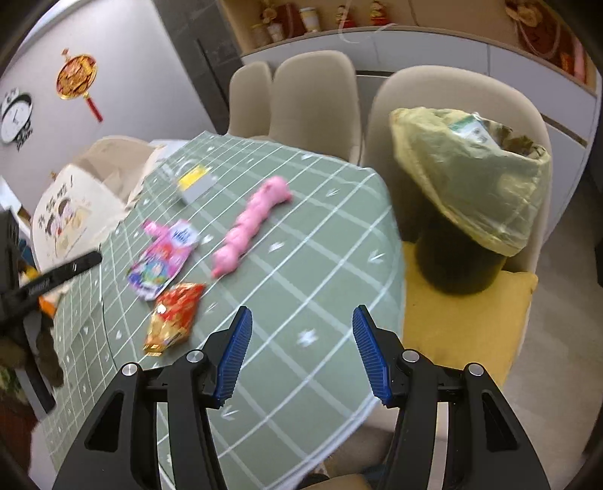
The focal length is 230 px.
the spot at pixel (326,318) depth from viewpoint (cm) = 19
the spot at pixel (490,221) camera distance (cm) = 21
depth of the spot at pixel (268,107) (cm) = 102
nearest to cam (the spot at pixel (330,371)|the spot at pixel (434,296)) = spot at pixel (330,371)
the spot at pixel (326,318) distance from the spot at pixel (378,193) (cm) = 16
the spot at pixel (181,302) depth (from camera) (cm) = 22
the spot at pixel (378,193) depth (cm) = 26
